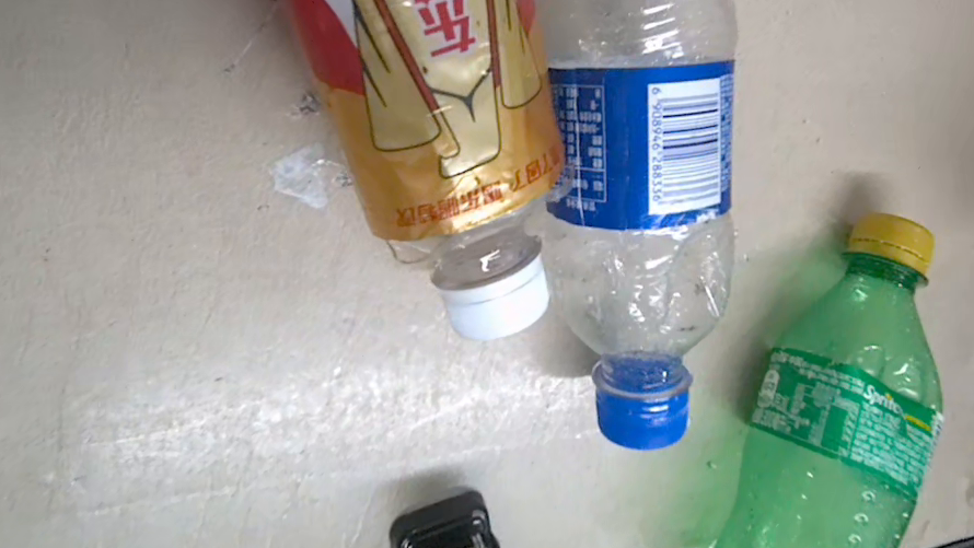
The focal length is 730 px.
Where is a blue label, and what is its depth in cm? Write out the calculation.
Location: (640, 120)
Endpoints: (641, 68), (641, 229)
Span in pixels = 229 - 68 = 161 px
True span ~ 4.0 cm
Distance = focal length * true span / span in pixels = 730 * 4.0 / 161 = 18.1 cm
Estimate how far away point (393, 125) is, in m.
0.17
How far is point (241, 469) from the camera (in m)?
0.22
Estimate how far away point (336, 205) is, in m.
0.22
